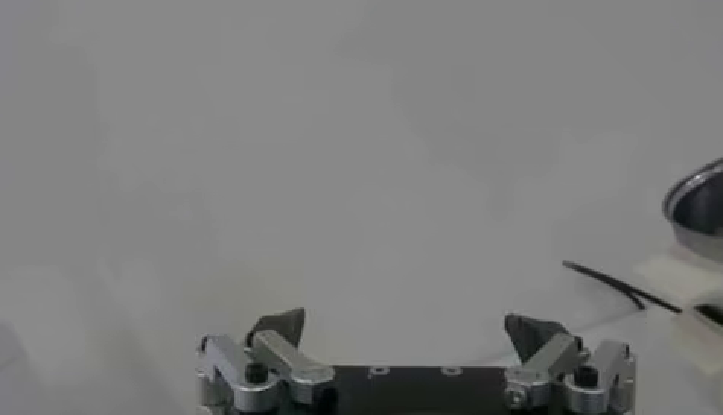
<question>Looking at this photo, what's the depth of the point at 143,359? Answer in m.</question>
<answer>About 0.709 meters from the camera.</answer>
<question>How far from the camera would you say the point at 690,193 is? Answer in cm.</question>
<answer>It's 45.2 centimeters away.</answer>
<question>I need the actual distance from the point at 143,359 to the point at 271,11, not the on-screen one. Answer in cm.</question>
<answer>50.2 centimeters</answer>
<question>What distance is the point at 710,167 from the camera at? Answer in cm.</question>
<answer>Estimated at 47.3 centimeters.</answer>
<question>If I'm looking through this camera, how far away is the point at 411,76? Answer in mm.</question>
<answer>638 millimeters from the camera.</answer>
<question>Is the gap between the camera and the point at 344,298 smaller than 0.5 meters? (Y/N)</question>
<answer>N</answer>
